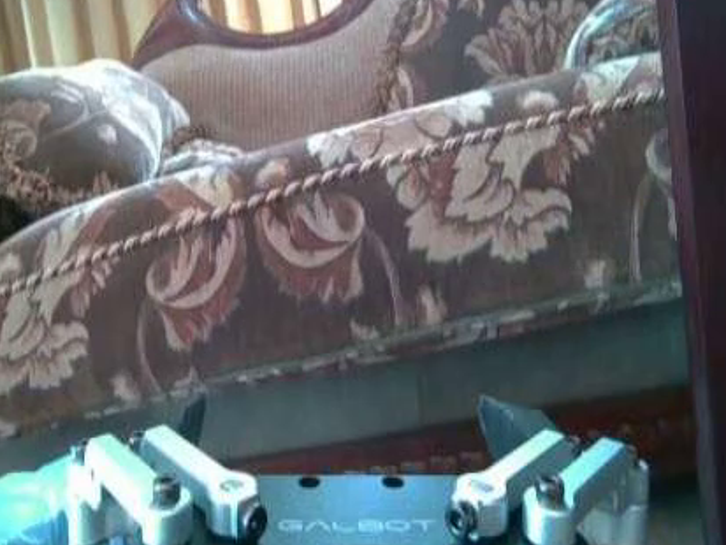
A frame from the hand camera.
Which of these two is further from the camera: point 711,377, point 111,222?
point 111,222

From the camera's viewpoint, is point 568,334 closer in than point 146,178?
yes

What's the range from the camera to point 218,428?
811 mm

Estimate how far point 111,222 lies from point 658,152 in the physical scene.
667 mm

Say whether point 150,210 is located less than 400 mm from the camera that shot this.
no

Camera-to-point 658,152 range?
657 mm

